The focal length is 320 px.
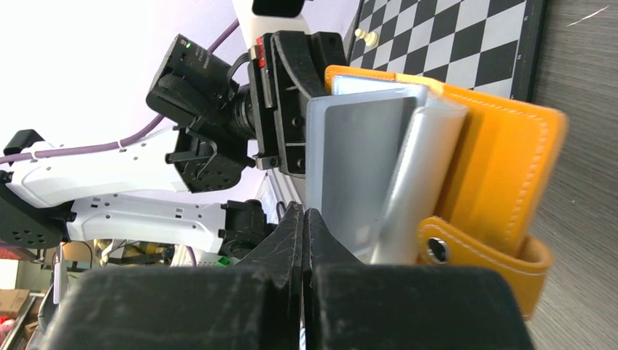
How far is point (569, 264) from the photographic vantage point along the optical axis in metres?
0.215

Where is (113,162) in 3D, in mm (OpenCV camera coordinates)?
(-210, -14, 333)

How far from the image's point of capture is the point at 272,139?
0.240m

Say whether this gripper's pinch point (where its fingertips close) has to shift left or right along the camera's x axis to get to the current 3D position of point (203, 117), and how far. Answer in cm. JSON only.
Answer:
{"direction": "left", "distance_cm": 9.4}

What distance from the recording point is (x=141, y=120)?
26.06 inches

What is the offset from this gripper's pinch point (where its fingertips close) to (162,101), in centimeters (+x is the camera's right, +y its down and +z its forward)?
(-12.8, -8.2, 12.8)

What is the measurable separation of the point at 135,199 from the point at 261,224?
183mm

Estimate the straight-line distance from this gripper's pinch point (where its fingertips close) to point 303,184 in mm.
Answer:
466

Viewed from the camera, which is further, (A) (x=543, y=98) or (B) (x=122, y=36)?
(B) (x=122, y=36)

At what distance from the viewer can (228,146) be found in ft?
1.059

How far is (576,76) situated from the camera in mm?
240

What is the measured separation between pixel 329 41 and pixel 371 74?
61mm

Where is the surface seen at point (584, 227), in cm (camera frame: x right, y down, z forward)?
(18.7, 3.5, 21.3)

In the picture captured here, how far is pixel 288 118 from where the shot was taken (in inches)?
8.82

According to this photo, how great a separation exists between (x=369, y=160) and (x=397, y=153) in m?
0.014

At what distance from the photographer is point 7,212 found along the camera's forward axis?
0.340 m

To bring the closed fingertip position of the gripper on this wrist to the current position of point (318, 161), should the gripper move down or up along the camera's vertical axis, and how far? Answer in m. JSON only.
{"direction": "up", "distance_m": 0.023}

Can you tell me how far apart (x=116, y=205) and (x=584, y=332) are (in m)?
0.489

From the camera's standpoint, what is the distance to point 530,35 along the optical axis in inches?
10.16

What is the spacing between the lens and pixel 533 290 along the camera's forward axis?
0.097m

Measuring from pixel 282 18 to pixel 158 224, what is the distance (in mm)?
330

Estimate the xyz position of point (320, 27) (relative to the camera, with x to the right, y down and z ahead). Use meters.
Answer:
(0.020, -0.312, 0.658)

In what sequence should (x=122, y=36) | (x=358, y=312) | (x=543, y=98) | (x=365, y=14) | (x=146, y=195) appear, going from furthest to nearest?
(x=122, y=36), (x=365, y=14), (x=146, y=195), (x=543, y=98), (x=358, y=312)

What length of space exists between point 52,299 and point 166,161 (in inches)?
14.32

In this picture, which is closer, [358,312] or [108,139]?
[358,312]

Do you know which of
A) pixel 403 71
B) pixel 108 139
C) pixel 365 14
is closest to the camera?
pixel 403 71

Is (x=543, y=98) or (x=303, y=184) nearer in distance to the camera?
(x=543, y=98)
